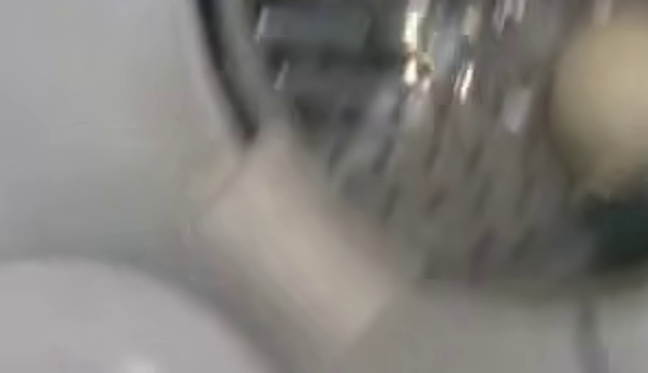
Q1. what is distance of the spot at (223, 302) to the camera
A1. Estimated at 46.3 centimeters.

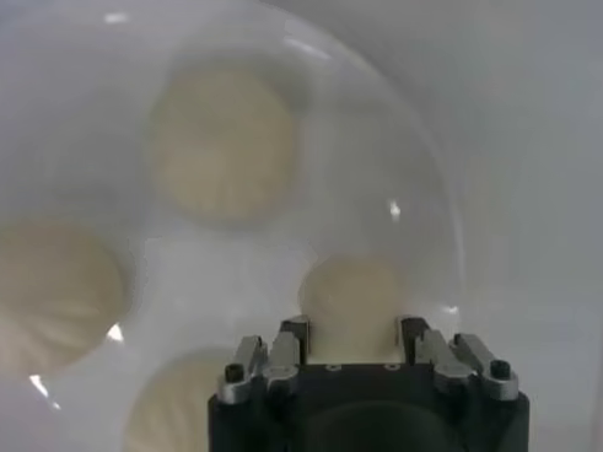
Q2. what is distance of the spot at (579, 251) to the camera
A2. Estimated at 29.3 centimeters.

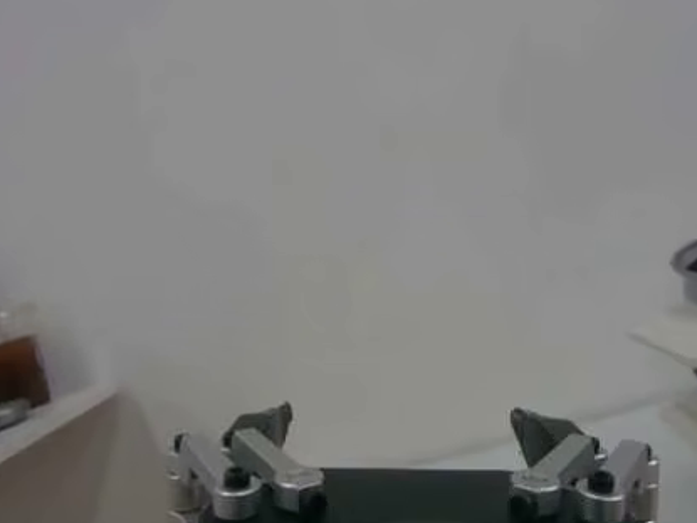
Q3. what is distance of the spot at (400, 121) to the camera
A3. Estimated at 65.0 centimeters.

